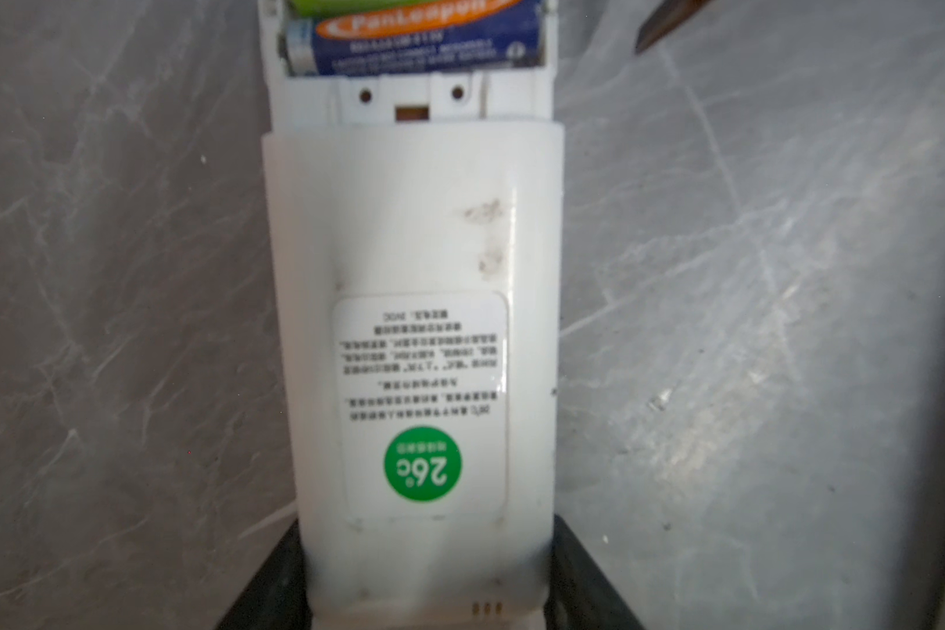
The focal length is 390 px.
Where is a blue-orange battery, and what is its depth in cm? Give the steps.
Position in the image: (475, 30)
Opposite edges: (285, 43), (541, 24)
Size in the image = √((541 − 285)² + (43 − 24)²) = 257 px
Actual size ≈ 4.3 cm
Depth = focal length × actual size ÷ size in the image = 390 × 4.3 ÷ 257 = 6.5 cm
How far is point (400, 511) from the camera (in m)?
0.08
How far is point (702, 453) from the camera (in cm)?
8.5
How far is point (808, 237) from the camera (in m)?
0.07
